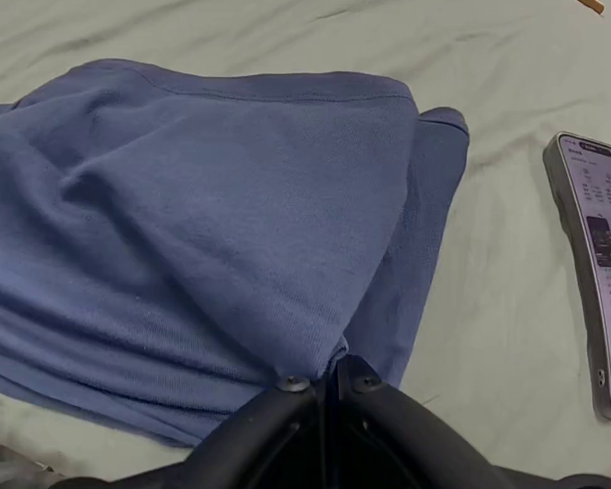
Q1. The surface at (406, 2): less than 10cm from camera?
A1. nope

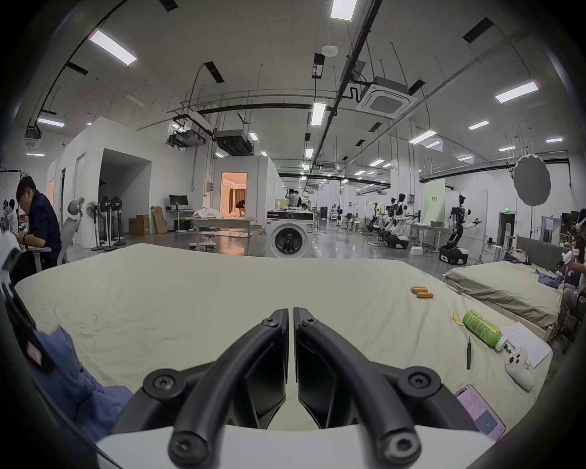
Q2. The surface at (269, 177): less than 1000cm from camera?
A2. yep

